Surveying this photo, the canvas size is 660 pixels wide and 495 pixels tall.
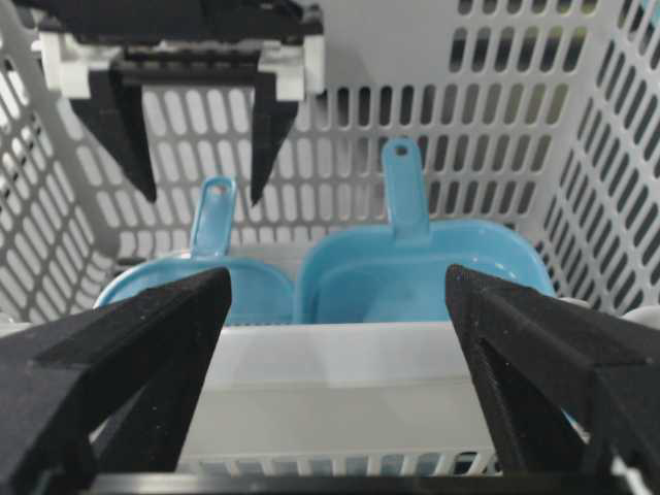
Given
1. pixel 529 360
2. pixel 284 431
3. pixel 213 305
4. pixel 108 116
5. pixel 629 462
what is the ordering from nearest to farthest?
pixel 629 462, pixel 529 360, pixel 213 305, pixel 284 431, pixel 108 116

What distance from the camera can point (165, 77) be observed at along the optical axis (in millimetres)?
310

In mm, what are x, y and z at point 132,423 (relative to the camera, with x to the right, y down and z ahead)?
(-35, 30, 121)

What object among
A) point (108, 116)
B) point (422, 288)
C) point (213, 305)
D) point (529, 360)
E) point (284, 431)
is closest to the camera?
point (529, 360)

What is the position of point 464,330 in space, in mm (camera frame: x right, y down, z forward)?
(29, 16, 141)

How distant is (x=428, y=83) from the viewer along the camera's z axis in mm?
447

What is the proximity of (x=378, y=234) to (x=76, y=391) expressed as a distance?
0.325 meters

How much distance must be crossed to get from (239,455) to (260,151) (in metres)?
0.143

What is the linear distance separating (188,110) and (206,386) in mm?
310

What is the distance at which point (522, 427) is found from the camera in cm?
12.0

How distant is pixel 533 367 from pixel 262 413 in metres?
0.147

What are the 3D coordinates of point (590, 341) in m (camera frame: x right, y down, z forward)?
(0.037, 0.012, 0.095)

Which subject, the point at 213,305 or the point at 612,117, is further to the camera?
the point at 612,117

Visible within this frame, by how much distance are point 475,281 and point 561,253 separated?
359 mm

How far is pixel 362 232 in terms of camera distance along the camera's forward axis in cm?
40.1

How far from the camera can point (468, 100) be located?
1.536 feet

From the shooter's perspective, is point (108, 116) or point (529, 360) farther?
point (108, 116)

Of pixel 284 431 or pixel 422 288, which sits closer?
pixel 284 431

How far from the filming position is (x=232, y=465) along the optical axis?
0.280 meters

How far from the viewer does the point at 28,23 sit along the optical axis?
41.8cm

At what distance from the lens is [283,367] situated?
0.191 m

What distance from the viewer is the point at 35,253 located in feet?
1.410

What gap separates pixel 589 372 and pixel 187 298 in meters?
0.071
